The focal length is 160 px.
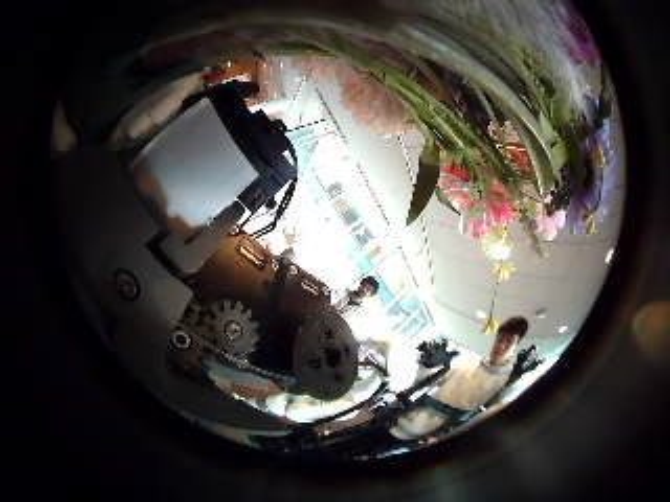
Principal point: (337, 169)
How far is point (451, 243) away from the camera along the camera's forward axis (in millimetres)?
1836

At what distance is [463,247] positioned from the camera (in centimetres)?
164.9
